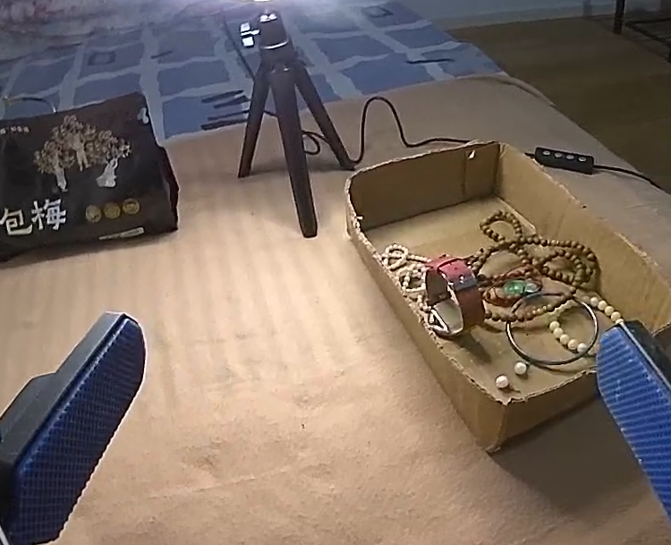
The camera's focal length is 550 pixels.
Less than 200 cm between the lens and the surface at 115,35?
Yes.
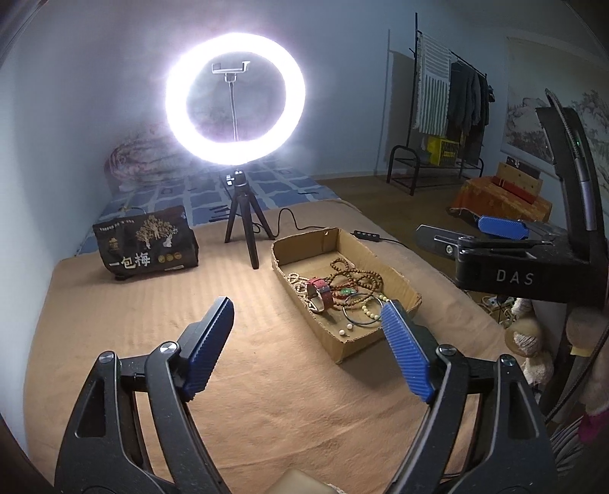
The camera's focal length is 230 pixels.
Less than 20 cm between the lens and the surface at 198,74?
No.
